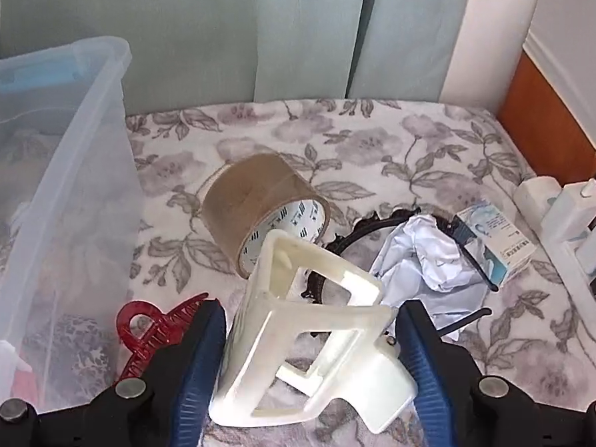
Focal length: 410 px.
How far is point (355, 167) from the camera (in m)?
0.420
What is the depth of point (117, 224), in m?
0.297
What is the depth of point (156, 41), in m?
0.375
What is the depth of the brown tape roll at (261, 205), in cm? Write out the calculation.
Real span ≈ 8.1 cm
Opposite edges: (211, 234), (309, 184)
Apparent span = sqrt((309 - 211)^2 + (234 - 184)^2) = 110 px
Depth = focal length * real span / apparent span = 410 * 8.1 / 110 = 30.2 cm
